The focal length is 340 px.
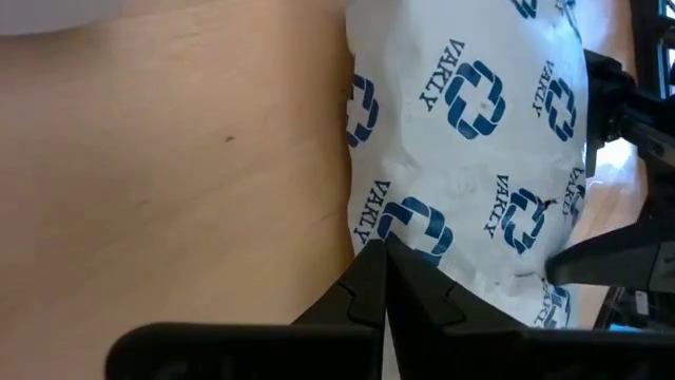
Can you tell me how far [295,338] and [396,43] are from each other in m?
0.098

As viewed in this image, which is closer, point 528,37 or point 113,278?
point 113,278

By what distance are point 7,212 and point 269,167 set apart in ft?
0.206

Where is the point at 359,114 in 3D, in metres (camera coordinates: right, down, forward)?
(0.006, -0.027, 0.119)

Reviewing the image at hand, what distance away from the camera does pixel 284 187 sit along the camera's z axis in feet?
0.376

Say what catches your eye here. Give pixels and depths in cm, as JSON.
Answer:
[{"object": "packet", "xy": [475, 158], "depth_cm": 11.8}]

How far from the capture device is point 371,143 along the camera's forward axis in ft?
0.378

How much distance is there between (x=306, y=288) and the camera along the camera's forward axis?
121 mm

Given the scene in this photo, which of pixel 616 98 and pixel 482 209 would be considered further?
pixel 616 98

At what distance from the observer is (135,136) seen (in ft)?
0.282

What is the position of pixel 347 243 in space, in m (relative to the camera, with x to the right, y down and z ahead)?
(0.003, 0.020, 0.134)

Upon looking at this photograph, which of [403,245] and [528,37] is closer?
[403,245]

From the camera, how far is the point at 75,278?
78 mm

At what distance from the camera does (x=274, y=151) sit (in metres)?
0.112

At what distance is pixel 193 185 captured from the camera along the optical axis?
95mm

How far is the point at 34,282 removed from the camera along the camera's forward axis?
7.3 cm

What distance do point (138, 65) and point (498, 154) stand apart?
11.6cm
